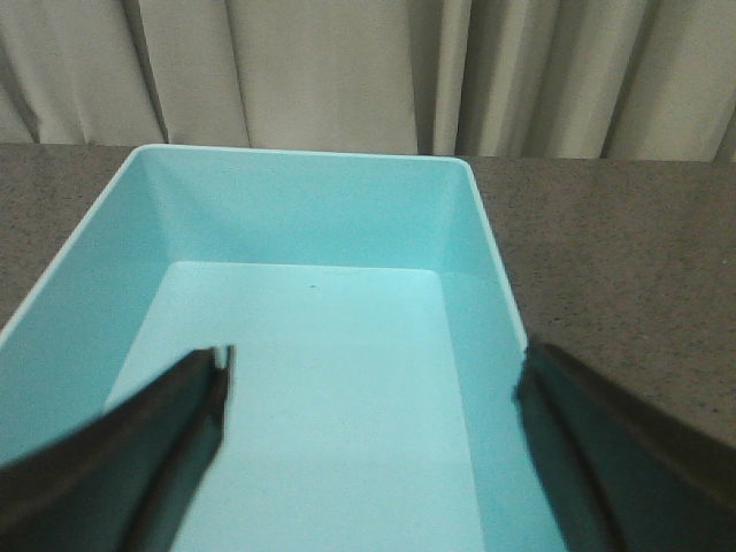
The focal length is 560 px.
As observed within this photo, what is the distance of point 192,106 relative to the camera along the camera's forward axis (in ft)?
1.90

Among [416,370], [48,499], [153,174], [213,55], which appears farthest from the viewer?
[213,55]

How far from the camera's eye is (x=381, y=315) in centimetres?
41.6

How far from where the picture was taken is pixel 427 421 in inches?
13.55

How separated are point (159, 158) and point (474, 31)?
1.166 feet

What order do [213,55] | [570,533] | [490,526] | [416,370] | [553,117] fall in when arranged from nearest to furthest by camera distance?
[570,533] < [490,526] < [416,370] < [213,55] < [553,117]

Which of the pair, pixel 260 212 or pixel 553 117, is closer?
pixel 260 212

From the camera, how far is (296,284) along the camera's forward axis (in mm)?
439

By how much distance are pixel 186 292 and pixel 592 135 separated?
476 millimetres

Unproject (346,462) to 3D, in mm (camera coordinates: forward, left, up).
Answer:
(318, 13, -119)

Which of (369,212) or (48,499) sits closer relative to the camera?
(48,499)

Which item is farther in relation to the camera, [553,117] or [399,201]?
[553,117]

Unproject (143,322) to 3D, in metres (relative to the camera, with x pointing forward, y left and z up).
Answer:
(0.399, 0.159, -0.051)

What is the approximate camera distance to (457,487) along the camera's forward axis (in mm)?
311

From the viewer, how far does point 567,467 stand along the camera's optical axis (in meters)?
0.09

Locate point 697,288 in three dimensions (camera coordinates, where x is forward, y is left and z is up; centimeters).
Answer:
(46.5, -26.9, -3.1)

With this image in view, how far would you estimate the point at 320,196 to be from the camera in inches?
16.63

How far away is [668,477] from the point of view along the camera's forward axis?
0.07 m

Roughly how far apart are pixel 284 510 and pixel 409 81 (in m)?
0.44

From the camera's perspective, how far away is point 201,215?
43.1 centimetres

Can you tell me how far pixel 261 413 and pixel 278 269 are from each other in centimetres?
13.9

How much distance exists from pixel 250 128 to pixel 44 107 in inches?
8.36

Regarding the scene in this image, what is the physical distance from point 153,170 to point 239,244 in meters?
0.08
